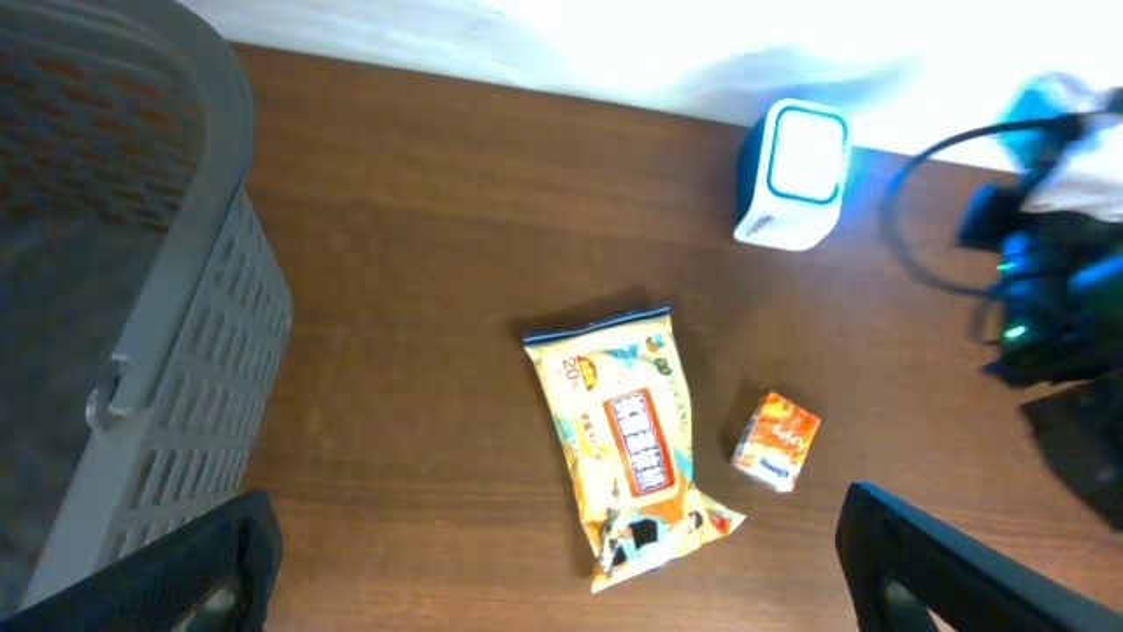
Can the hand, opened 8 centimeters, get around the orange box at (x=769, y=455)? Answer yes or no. Yes
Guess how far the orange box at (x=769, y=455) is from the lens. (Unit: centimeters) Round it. About 51 centimeters
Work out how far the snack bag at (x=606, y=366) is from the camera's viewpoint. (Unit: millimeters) About 498 millimeters
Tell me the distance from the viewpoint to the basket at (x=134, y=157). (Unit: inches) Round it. About 14 inches
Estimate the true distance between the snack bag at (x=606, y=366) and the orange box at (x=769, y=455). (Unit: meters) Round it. About 0.17 meters
